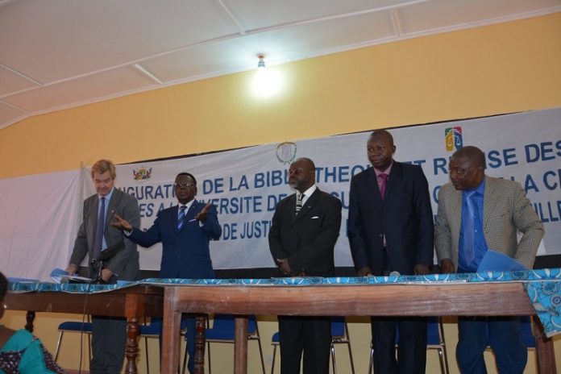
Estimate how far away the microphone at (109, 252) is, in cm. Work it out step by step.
Edges: (91, 262), (124, 242)
Actual span parallel to the image plane ~ 23.4 cm
Span in the image = sqrt((124 - 91)**2 + (262 - 242)**2) = 39 px
Focal length ~ 480 px
Distance from the camera = focal length * actual span / span in the image = 480 * 23.4 / 39 = 288.0 cm
